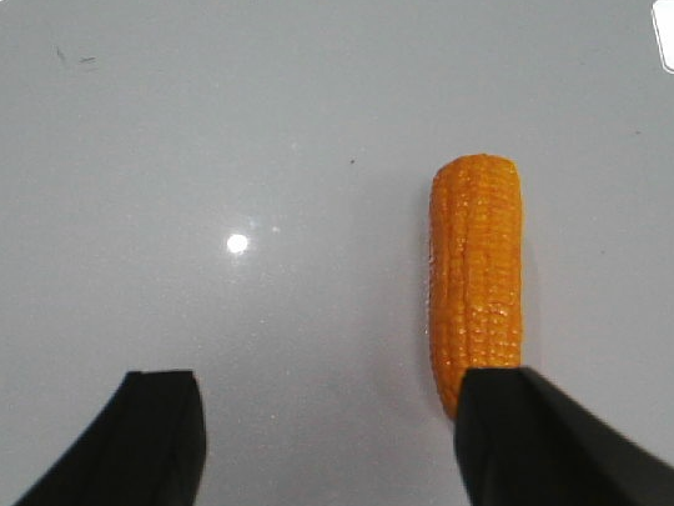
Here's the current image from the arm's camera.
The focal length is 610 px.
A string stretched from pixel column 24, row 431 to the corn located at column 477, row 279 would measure 22 cm.
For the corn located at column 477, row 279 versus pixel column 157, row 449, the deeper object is the corn located at column 477, row 279.
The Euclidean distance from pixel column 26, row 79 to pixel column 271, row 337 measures 26 cm.
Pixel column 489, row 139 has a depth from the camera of 36 cm.
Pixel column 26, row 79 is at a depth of 41 cm.
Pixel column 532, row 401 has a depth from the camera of 10 cm.
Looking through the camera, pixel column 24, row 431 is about 29 cm away.
